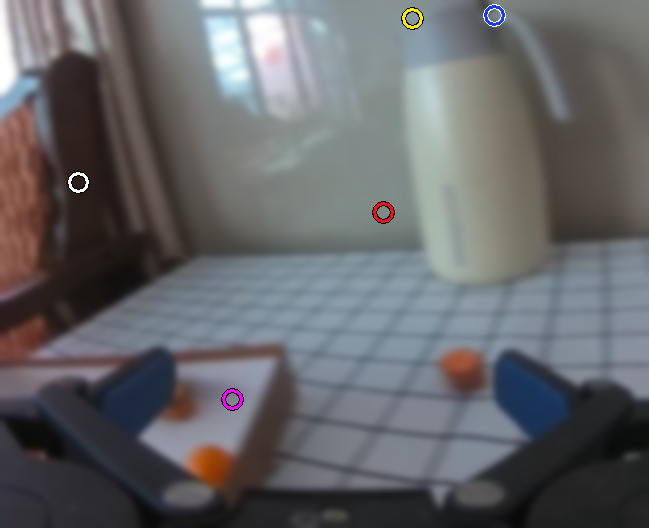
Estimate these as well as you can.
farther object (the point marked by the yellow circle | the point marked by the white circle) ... the point marked by the white circle
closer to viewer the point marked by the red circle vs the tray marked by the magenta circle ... the tray marked by the magenta circle
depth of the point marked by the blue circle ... 38.6 cm
